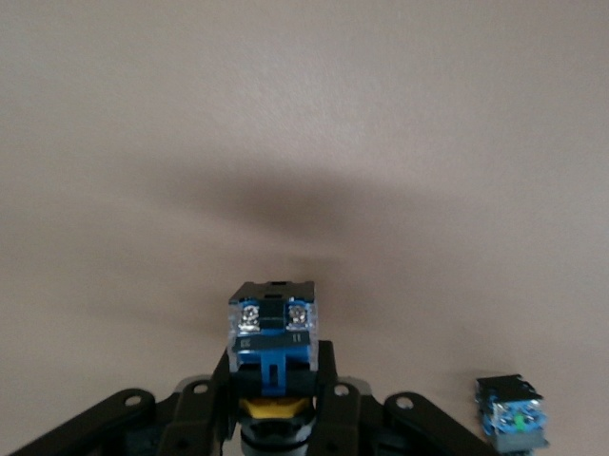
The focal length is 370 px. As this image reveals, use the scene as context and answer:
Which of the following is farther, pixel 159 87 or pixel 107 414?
pixel 159 87

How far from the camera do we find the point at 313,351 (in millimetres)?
132

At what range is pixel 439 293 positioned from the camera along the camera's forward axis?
0.836 ft

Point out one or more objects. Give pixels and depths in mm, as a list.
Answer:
- button [273,328]: 129 mm

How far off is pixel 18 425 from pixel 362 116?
13.46 inches

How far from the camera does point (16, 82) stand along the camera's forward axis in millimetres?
230

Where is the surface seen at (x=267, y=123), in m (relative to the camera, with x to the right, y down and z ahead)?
(-0.025, -0.067, 0.233)

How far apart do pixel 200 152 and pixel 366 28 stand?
0.421 feet

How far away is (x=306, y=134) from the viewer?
0.234 metres

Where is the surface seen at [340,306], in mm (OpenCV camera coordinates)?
(23, 54, 258)

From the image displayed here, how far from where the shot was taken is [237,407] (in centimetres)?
13.1

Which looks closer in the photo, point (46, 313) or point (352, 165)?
point (352, 165)

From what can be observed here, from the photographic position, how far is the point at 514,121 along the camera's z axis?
23.1 centimetres

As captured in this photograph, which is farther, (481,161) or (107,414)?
(481,161)

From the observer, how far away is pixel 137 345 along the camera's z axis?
0.266 metres

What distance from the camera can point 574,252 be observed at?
0.248 meters

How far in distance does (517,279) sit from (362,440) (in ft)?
0.644

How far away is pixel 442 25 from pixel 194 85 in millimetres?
156
